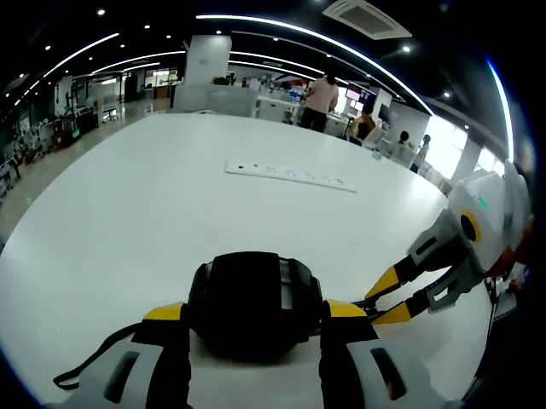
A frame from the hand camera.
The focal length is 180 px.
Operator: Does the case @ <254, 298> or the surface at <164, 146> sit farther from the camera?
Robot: The surface at <164, 146>.
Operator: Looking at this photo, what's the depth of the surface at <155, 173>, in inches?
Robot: 11.0 in.
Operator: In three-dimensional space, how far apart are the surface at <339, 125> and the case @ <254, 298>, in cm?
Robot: 395.7 cm.
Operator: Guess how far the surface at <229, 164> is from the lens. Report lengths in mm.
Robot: 349 mm.
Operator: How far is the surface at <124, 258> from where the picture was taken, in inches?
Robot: 5.9 in.
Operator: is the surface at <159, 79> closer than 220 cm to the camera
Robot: No.
